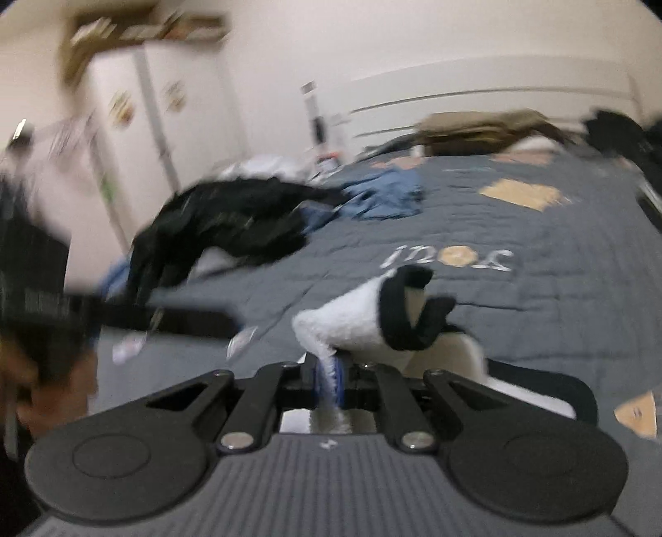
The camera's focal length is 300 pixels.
- I'd like the distance from the camera to the wardrobe door stickers at pixel (124,108). (Unit: cm)
= 153.9
- Which is further into the scene, the surface at (479,269) or the bed at pixel (559,289)?
= surface at (479,269)
- What's the 3D distance the wardrobe door stickers at pixel (124,108) to the bed at pixel (559,289)? (Unit: cm)
= 239.9
- Could you estimate how far the surface at (194,118) is from the camera? (Unit: cm)
= 200.1
- Assess if the surface at (455,181) is at a larger distance from the camera than the surface at (303,119). Yes or no?
= No.
- I'd like the distance from the camera to the surface at (78,190). (Unit: cm)
= 168.0
- In three-dimensional space, how far apart are the surface at (531,124) and the surface at (303,119)? (Unit: cm)
= 153.2
- Looking at this photo, is the surface at (457,191) or the surface at (531,124) farther from where the picture was taken?
= surface at (531,124)
